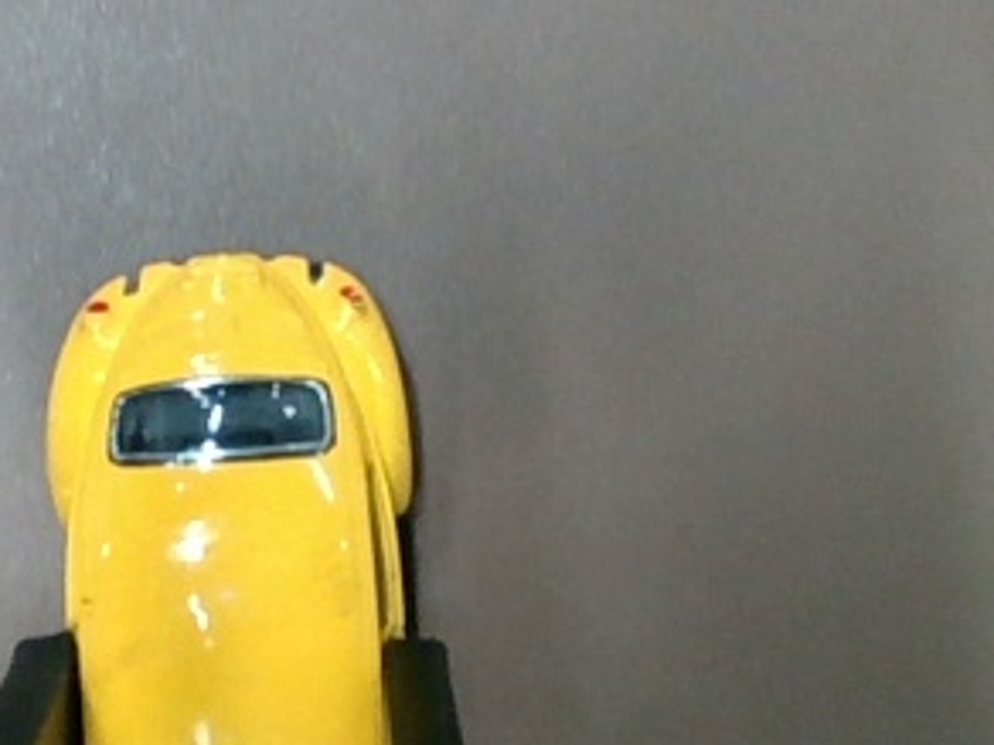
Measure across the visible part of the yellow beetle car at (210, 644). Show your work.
Actual size ≈ 3.5 cm
Edges: (79, 644), (382, 644)
Size in the image = 382 − 79 = 303 px
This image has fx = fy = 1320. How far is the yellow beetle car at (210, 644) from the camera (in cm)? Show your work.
Depth = focal length × actual size ÷ size in the image = 1320 × 3.5 ÷ 303 = 15.2 cm
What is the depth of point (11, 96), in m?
0.187
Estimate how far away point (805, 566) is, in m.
0.183
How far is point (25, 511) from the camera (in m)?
0.183
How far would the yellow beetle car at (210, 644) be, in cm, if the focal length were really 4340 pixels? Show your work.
Depth = focal length × actual size ÷ size in the image = 4340 × 3.5 ÷ 303 = 50.1 cm
